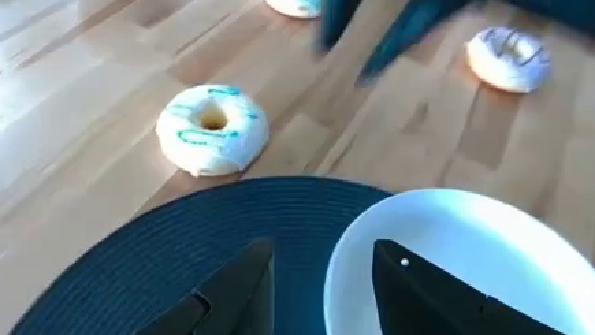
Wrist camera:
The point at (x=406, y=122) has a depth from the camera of 41.6 centimetres.
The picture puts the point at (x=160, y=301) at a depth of 27.4 centimetres.
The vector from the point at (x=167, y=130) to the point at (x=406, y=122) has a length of 21.7 centimetres.
